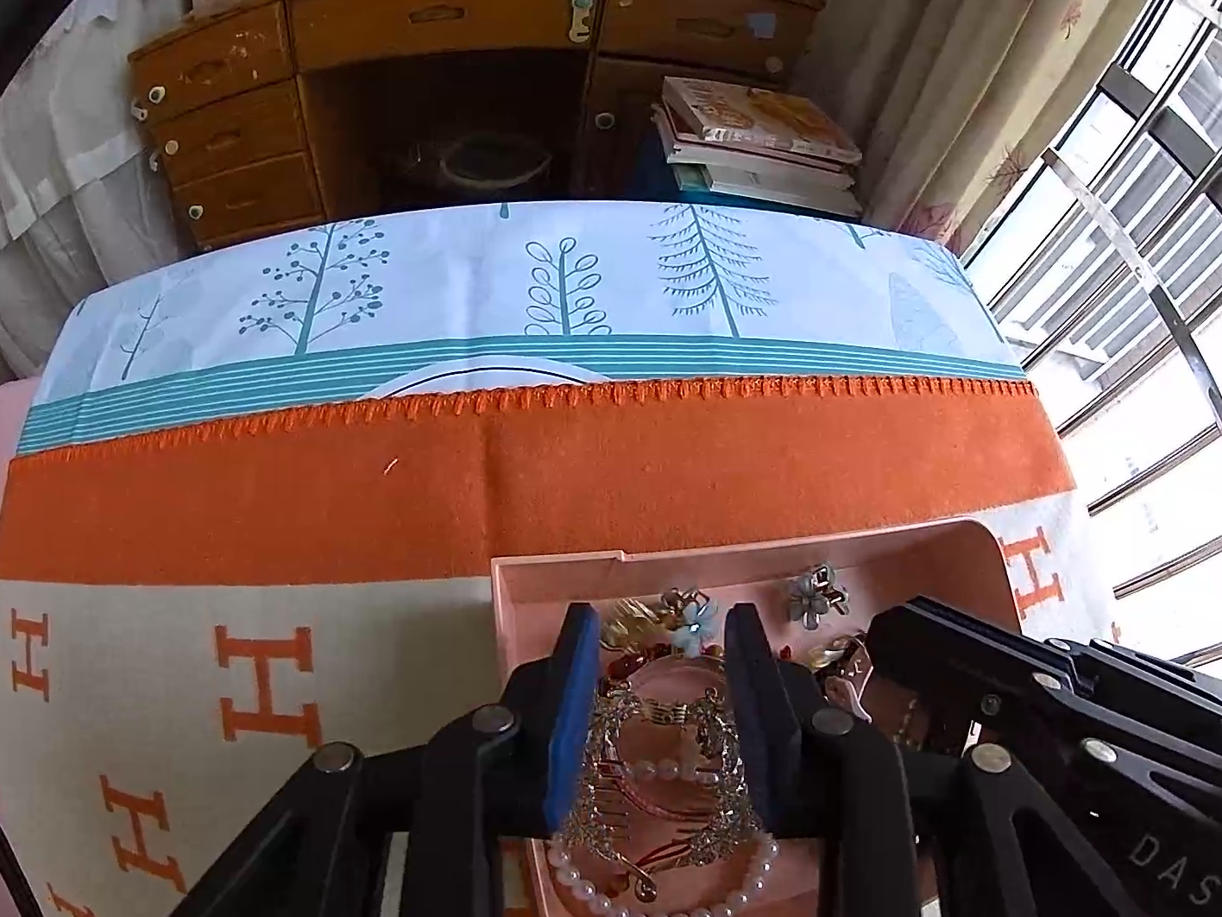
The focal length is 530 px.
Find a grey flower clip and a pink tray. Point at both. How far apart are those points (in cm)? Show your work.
Grey flower clip: at (817, 593), depth ≈ 18.2 cm
Pink tray: at (994, 559), depth ≈ 17.0 cm
Gap across the image ≈ 7.1 cm
Depth gap = 18.2 - 17.0 = 1.2 cm
Total distance = √(gap across the image² + depth gap²) = √(7.1² + 1.2²) = 7.2 cm
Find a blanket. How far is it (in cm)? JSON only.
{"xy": [485, 498], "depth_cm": 19.0}
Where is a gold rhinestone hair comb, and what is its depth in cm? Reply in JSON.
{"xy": [725, 830], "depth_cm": 13.8}
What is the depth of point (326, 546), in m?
0.170
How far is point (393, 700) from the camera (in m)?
0.154
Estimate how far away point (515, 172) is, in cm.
92.1
